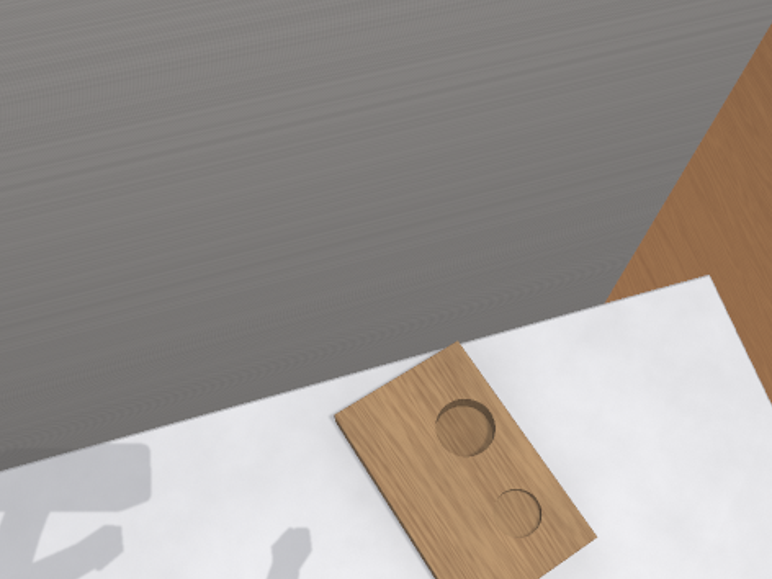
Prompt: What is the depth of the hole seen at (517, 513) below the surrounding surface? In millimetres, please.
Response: 6

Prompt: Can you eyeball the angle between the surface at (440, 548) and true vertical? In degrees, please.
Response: 90

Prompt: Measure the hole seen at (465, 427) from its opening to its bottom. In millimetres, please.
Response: 16

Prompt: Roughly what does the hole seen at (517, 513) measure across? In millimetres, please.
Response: 30

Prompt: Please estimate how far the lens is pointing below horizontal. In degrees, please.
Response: 64

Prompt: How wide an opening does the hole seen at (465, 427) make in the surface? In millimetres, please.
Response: 38

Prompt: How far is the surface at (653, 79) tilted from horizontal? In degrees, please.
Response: 90

